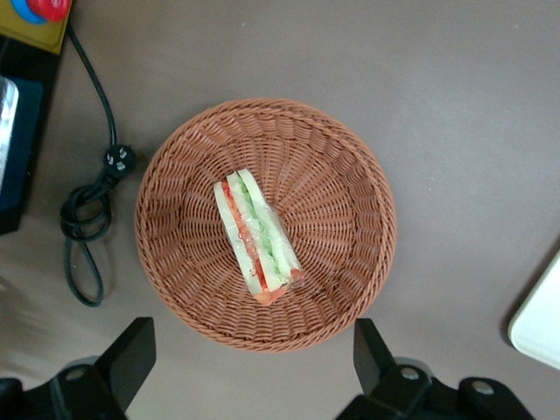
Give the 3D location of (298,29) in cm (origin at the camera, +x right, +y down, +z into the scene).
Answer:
(1.9, -21.0, 38.3)

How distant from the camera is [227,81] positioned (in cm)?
39.8

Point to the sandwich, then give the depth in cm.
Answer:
(255,246), 33.5 cm

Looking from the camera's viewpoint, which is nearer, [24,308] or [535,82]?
[535,82]

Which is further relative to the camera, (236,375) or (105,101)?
(236,375)

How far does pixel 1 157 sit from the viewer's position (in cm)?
32.9

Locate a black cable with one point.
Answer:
[88,220]

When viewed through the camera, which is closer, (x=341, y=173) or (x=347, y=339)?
(x=341, y=173)

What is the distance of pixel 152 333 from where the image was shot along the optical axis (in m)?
0.146

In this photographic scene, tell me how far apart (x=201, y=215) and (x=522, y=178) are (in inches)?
15.36

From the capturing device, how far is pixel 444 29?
1.230ft

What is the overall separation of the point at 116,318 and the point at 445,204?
1.521 ft

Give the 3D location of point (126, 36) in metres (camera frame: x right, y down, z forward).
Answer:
(-0.182, -0.208, 0.393)

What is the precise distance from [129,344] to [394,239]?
0.995ft

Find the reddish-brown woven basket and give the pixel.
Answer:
(332, 175)

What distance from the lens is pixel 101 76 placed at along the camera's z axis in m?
0.404

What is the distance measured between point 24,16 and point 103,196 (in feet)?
0.645

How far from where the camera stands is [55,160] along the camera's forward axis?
428 mm

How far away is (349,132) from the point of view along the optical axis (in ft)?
1.135

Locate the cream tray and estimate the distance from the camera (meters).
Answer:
(542,325), 0.437 meters

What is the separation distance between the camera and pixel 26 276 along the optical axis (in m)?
0.465
